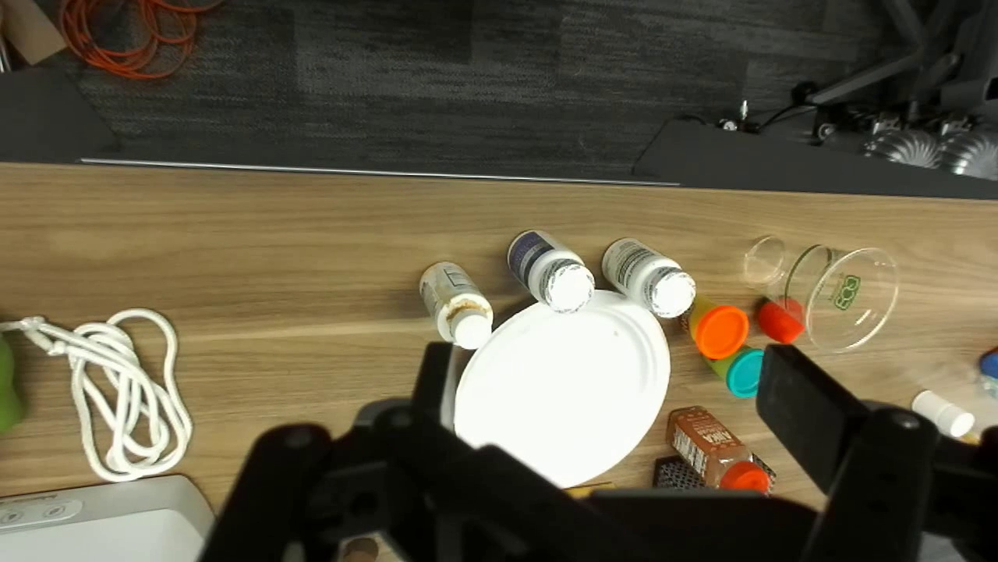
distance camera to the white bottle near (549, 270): 422 millimeters
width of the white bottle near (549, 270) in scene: 44 millimeters
